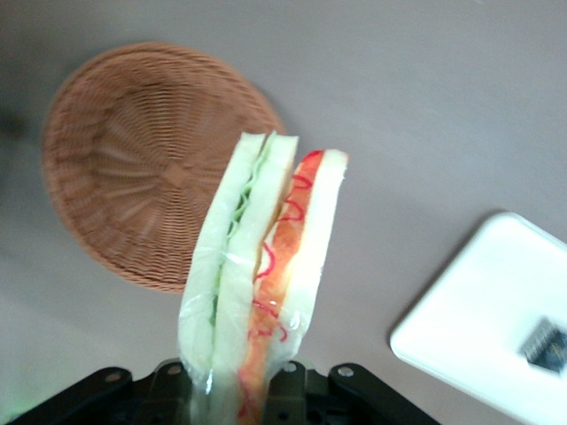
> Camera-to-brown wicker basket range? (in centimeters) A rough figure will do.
The brown wicker basket sits about 42 centimetres away.
